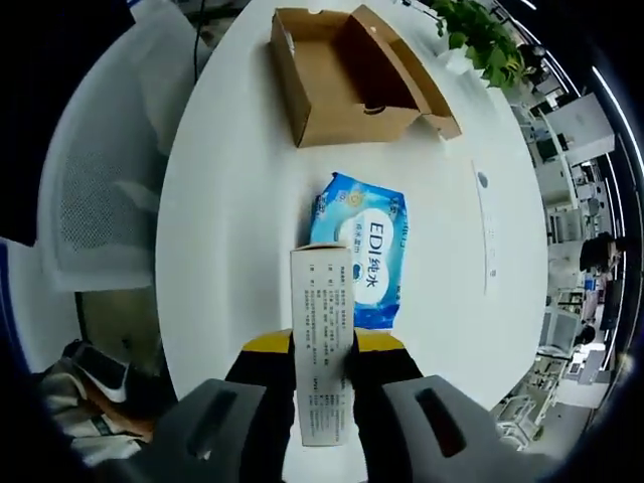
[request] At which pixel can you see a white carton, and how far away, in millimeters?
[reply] (323, 336), 87 mm
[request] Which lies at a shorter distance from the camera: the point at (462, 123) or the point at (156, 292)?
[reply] point at (156, 292)
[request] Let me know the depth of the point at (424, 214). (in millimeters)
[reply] 304
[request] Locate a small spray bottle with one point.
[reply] no small spray bottle visible
